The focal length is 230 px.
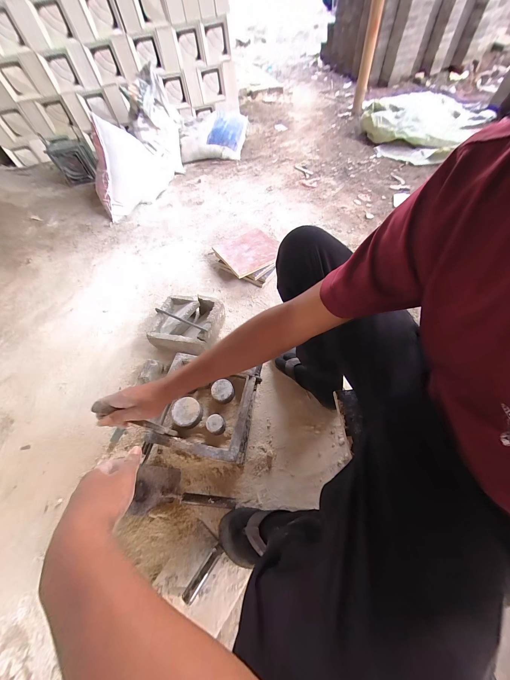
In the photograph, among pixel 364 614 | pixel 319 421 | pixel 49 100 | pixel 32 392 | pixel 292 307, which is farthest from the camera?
pixel 49 100

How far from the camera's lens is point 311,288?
1.172 feet

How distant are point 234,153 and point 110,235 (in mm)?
1142

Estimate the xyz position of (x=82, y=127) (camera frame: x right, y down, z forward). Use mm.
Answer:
(-1107, -1368, 1468)

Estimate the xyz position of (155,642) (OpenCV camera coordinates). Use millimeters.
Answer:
(-62, 187, 141)

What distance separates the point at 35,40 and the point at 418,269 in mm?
2093

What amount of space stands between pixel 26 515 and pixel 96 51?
2070 mm

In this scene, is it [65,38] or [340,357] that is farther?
[65,38]

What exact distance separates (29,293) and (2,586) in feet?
3.228

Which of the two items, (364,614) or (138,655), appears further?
(364,614)

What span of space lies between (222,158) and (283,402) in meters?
1.782

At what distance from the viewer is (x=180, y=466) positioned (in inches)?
24.74

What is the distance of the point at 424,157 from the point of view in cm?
148.6

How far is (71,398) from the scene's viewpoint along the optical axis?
30.05 inches

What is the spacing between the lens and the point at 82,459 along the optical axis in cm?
68.2

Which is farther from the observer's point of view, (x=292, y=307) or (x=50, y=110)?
(x=50, y=110)

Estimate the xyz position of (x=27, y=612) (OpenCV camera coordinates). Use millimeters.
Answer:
(-520, 625, 523)

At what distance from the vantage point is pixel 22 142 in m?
1.491

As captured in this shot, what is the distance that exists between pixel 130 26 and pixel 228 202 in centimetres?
80.6

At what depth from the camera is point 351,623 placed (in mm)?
199

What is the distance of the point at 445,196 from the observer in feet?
0.602

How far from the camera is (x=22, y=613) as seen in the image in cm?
52.2

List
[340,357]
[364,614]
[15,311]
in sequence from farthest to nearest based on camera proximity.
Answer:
1. [15,311]
2. [340,357]
3. [364,614]
